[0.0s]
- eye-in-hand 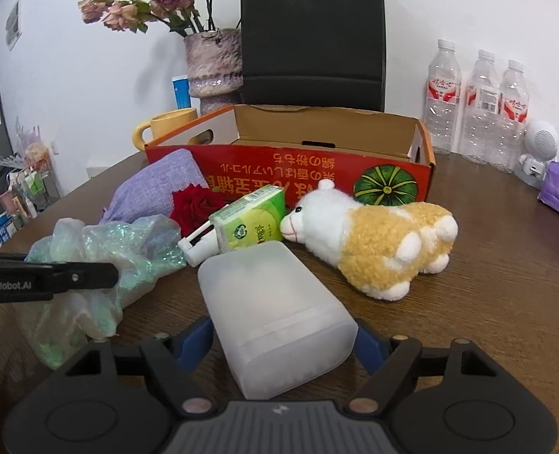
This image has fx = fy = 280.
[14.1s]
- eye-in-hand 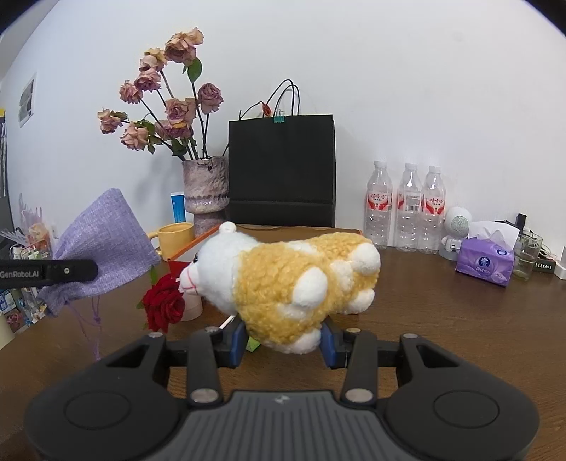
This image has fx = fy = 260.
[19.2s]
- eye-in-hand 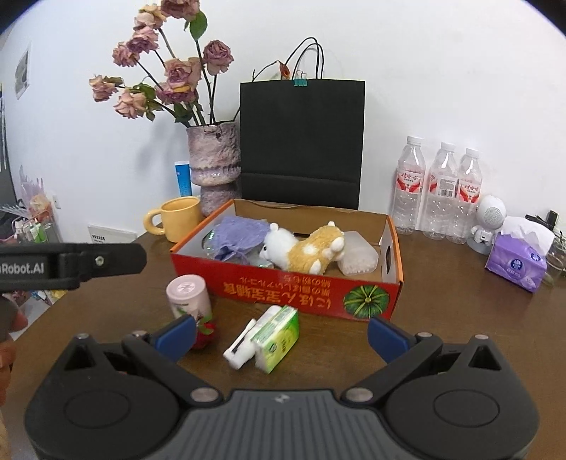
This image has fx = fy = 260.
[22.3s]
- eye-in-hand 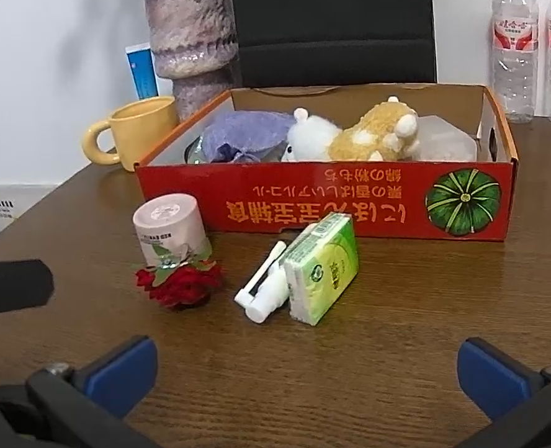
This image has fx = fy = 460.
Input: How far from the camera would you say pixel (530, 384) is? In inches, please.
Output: 3.4 inches
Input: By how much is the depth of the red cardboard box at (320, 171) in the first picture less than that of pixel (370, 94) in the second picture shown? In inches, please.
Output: 11.7 inches
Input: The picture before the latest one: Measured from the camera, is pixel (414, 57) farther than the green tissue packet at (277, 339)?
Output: Yes
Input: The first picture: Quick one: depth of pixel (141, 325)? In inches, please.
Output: 7.1 inches
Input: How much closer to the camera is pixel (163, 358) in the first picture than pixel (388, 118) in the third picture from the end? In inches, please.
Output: 19.5 inches
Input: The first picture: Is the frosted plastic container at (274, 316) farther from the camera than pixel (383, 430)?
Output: Yes
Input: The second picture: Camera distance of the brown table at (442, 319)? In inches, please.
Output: 14.0 inches
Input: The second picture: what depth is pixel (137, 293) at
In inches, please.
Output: 18.3 inches
